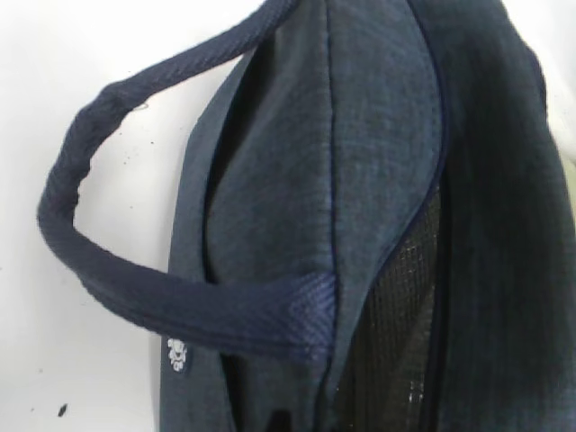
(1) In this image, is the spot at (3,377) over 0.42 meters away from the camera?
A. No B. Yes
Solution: A. No
